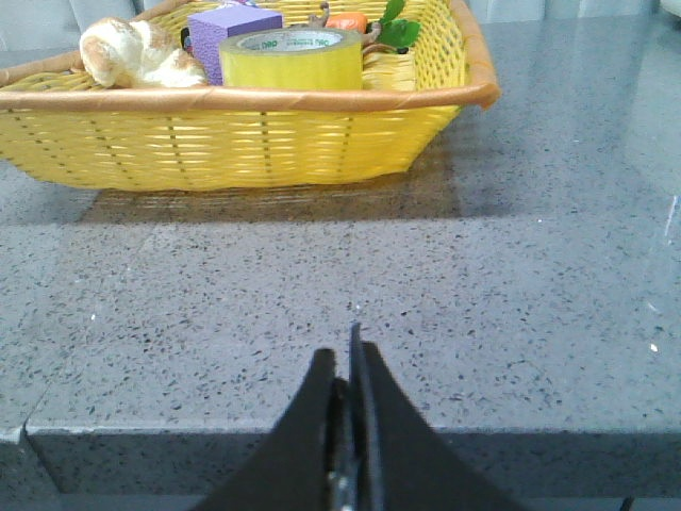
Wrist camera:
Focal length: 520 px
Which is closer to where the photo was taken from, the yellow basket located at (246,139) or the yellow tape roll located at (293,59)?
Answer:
The yellow basket
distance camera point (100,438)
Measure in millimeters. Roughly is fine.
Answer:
181 millimeters
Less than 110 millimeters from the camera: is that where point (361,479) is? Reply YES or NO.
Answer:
YES
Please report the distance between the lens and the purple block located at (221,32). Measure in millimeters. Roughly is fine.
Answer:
430 millimeters
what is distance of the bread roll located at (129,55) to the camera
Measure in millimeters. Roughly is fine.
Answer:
391 millimeters
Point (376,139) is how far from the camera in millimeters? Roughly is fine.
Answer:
260 millimeters
